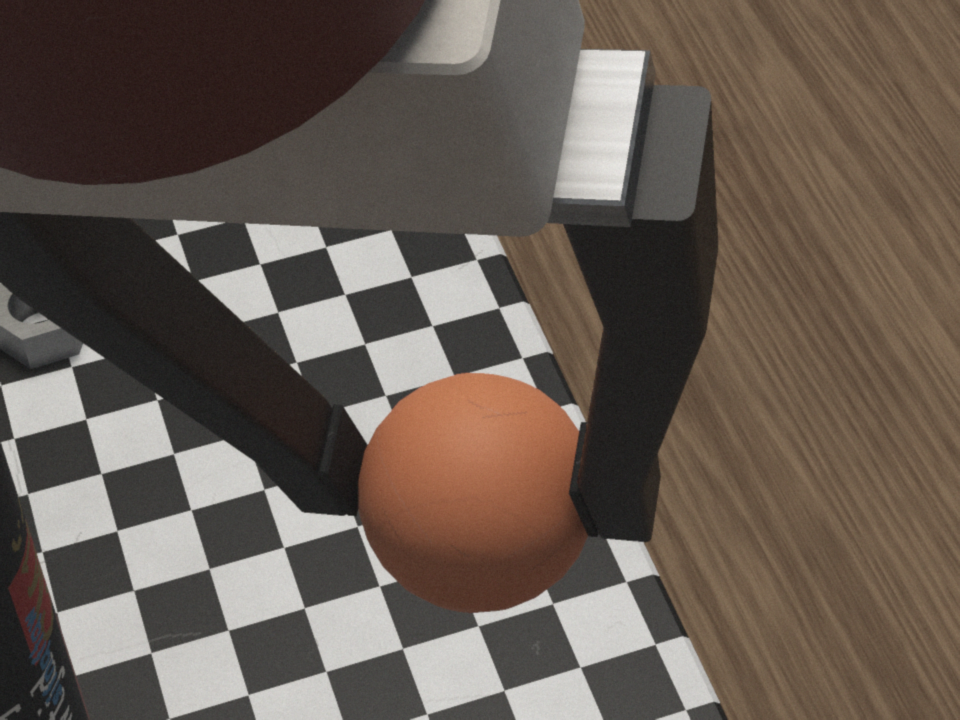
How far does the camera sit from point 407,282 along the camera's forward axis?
25.22 inches

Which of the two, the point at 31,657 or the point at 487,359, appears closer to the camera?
the point at 31,657

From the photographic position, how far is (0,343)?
24.57 inches

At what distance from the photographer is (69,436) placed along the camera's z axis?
1.985ft

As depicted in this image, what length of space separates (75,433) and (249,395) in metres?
0.273

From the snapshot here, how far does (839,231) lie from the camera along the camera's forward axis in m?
1.493

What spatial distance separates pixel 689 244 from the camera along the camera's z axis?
262 mm

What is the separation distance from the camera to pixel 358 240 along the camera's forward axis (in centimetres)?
65.3

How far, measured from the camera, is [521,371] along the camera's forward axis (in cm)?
61.7

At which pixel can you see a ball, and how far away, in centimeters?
(472, 493), 35.6 centimeters

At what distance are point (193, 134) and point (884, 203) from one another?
1338mm

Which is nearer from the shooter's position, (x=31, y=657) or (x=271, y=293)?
(x=31, y=657)

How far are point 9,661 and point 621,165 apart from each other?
0.268 meters

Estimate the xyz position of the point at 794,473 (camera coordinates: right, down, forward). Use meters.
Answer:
(0.202, 0.073, 1.355)

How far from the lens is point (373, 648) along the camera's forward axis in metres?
0.556

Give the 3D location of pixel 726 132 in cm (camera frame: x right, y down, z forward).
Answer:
(18.3, -16.9, 156.1)

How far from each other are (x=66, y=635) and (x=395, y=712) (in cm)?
9.2

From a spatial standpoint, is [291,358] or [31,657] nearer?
[31,657]
